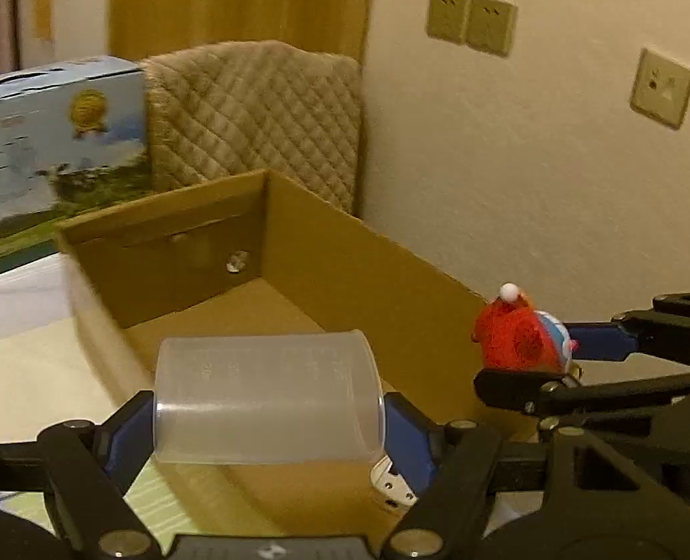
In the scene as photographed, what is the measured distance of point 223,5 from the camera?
645 millimetres

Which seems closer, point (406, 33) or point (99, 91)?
point (99, 91)

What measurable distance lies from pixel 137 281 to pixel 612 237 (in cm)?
64.6

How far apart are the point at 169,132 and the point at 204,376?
582 millimetres

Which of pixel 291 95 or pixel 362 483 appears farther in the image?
pixel 291 95

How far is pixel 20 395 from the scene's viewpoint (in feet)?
1.123

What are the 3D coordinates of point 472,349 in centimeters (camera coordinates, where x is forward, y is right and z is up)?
(34.9, 9.3, -4.9)

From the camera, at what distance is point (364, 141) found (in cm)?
97.7

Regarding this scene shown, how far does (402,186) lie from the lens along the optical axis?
94.4cm

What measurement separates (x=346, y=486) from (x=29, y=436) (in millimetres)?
246

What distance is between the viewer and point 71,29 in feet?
2.175

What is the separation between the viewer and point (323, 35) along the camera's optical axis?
2.643 feet

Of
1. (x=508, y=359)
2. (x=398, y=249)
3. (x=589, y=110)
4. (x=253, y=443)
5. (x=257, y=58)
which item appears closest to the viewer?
(x=253, y=443)

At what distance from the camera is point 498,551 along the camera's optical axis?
0.058 meters

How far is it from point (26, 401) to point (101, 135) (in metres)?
0.298

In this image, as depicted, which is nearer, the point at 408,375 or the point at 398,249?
the point at 398,249

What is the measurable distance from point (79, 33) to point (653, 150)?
882mm

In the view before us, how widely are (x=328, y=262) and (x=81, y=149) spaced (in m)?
0.295

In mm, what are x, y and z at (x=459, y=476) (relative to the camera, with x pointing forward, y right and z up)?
(81, 21, -34)

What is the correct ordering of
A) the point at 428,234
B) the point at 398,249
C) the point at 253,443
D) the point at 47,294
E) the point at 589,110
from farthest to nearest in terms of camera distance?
the point at 428,234 > the point at 589,110 > the point at 47,294 > the point at 398,249 > the point at 253,443

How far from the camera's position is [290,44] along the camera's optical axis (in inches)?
30.23

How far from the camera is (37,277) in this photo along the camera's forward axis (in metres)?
0.464

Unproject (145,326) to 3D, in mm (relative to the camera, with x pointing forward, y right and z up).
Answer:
(436, -185, -44)
